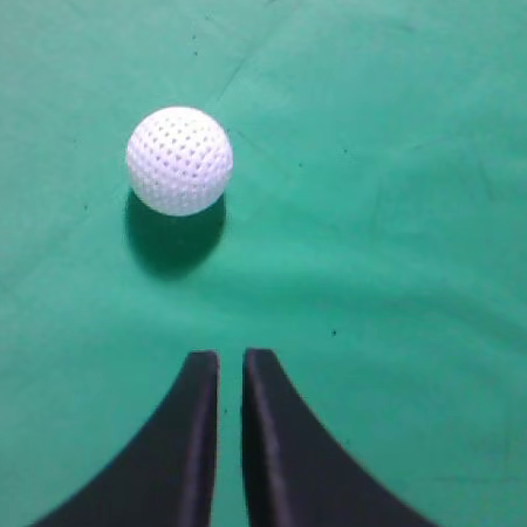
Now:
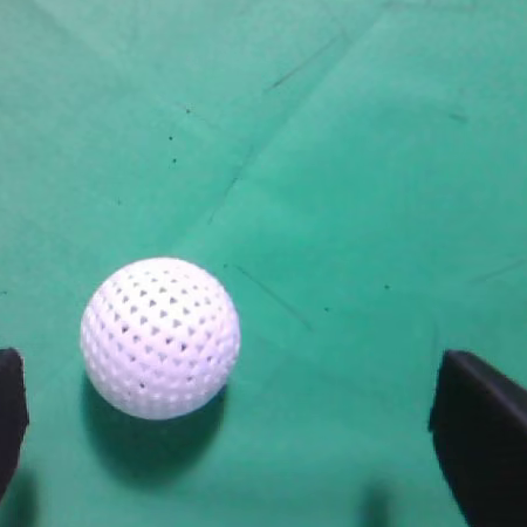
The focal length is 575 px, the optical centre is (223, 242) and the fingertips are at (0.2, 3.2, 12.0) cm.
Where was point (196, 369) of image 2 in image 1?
[199, 171]
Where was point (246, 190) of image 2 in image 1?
[247, 76]
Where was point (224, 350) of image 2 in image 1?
[220, 163]
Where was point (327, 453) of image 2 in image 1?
[293, 263]
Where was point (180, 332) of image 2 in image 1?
[190, 149]
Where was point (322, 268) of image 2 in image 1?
[299, 136]
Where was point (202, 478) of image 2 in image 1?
[204, 275]
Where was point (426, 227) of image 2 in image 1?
[378, 109]
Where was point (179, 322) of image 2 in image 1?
[190, 143]
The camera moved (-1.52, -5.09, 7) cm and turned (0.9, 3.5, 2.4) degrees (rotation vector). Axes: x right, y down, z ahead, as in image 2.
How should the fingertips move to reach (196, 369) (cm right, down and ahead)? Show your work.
In image 1: (199, 171)
Lens distortion: small
Corrected for the turn = (199, 171) rotated by (-0.9, -3.5, -2.4) degrees = (161, 182)
Disparity in y = 182 - 369 = -187 px
Pixels from centre = 182 - 242 = -60 px
Depth = (focal length · move down - pixels from centre · move ahead) / disparity = (575 · (-5.09) - (-60) · 7) / (-187) = (-2926.75 - (-420)) / (-187) = -2506.75 / (-187) = 13.4 cm
Right of the camera = (x - centre x) · depth / focal length = (196 - 223) · 13.4 / 575 = -0.6 cm
Down from the camera = (y - centre y) · depth / focal length = (369 - 242) · 13.4 / 575 = 3.0 cm
From the fingertips = (right, down, depth) - fingertips = (-0.6, 3.0, 13.4) - (0.2, 3.2, 12.0) = (-0.8, -0.2, 1.4) cm
Between the fingers? maybe
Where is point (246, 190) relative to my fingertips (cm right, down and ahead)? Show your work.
In image 1: (247, 76)
Lens distortion: small
Corrected for the turn = (247, 76) rotated by (-0.9, -3.5, -2.4) degrees = (205, 86)
Disparity in y = 86 - 190 = -104 px
Pixels from centre = 86 - 242 = -156 px
Depth = (focal length · move down - pixels from centre · move ahead) / disparity = (575 · (-5.09) - (-156) · 7) / (-104) = (-2926.75 - (-1092)) / (-104) = -1834.75 / (-104) = 17.6 cm
Right of the camera = (x - centre x) · depth / focal length = (246 - 223) · 17.6 / 575 = 0.7 cm
Down from the camera = (y - centre y) · depth / focal length = (190 - 242) · 17.6 / 575 = -1.6 cm
From the fingertips = (right, down, depth) - fingertips = (0.7, -1.6, 17.6) - (0.2, 3.2, 12.0) = (0.5, -4.8, 5.6) cm
Between the fingers? no
